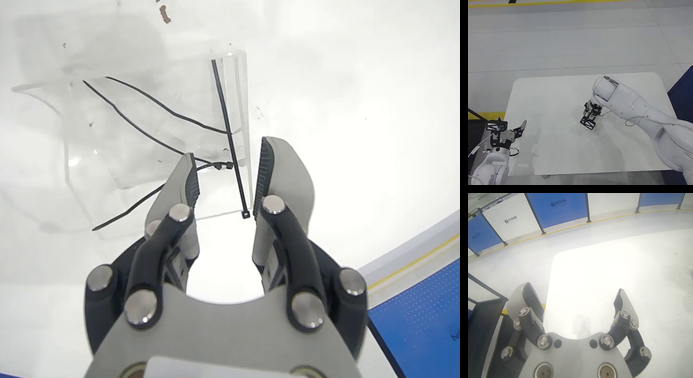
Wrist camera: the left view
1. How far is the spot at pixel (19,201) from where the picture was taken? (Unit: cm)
The spot at pixel (19,201) appears at a camera distance of 14.4 centimetres.
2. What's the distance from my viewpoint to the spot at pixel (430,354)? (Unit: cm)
The estimated depth of the spot at pixel (430,354) from the camera is 206.4 centimetres.
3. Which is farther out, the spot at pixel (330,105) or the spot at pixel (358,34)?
Measured from the camera, the farther of the spot at pixel (330,105) and the spot at pixel (358,34) is the spot at pixel (330,105).
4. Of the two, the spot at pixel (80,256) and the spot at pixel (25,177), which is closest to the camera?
Looking at the spot at pixel (80,256) and the spot at pixel (25,177), the camera sits closer to the spot at pixel (25,177).
